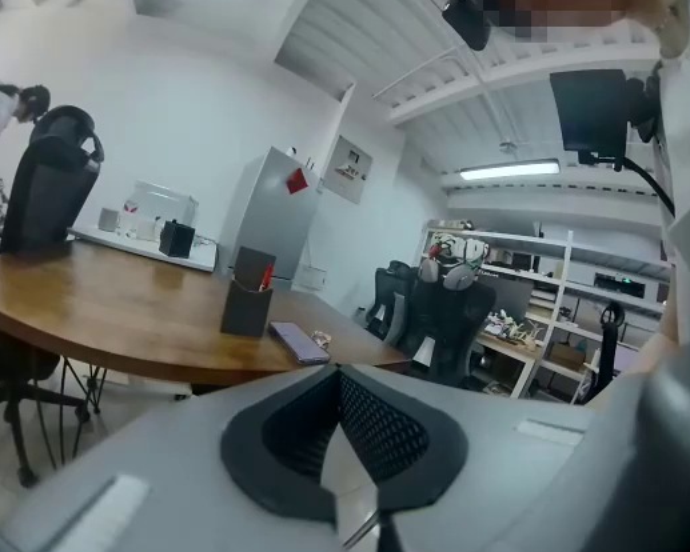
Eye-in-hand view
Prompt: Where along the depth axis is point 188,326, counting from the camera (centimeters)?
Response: 30.0 centimeters

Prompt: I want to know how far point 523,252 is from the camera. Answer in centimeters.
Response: 236.0 centimeters

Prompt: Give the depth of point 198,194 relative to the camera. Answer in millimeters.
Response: 1414 millimeters

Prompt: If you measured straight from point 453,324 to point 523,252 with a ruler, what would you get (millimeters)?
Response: 2430 millimeters

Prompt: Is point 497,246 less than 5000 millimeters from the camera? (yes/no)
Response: Yes

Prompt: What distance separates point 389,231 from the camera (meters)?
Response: 2.708 meters

